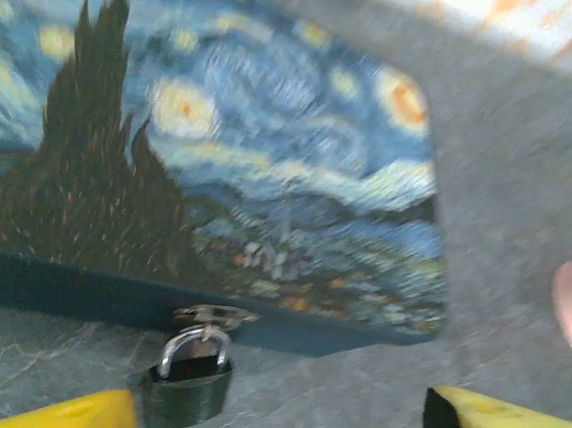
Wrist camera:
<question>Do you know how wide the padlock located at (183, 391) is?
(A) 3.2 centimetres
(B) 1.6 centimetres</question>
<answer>(A) 3.2 centimetres</answer>
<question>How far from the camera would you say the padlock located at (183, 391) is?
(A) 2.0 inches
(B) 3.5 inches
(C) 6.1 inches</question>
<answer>(C) 6.1 inches</answer>
